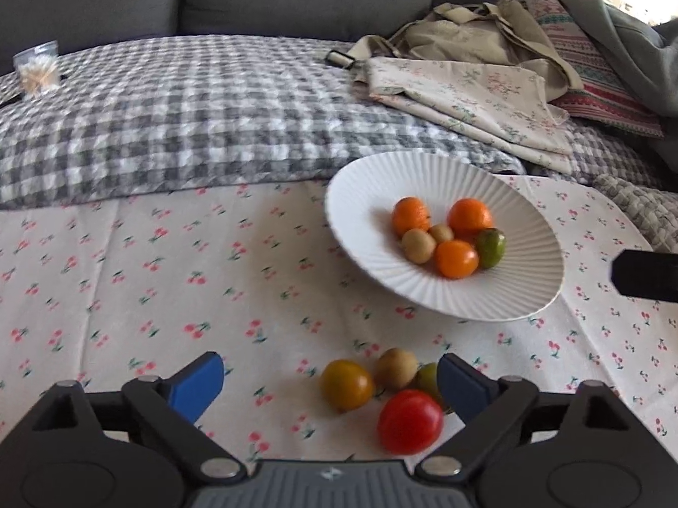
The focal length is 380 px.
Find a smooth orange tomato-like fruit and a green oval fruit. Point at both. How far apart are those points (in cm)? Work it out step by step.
Smooth orange tomato-like fruit: at (456, 259), depth: about 29.1 cm
Green oval fruit: at (490, 243), depth: about 29.4 cm
Difference across the image: about 3.5 cm
Depth difference = 29.4 - 29.1 = 0.3 cm
Distance = sqrt(difference across the image^2 + depth difference^2) = sqrt(3.5^2 + 0.3^2) = 3.5 cm
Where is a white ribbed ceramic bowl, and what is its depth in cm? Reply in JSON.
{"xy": [364, 193], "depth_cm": 33.4}
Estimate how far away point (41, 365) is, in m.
0.206
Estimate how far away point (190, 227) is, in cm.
31.9
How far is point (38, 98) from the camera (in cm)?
38.0
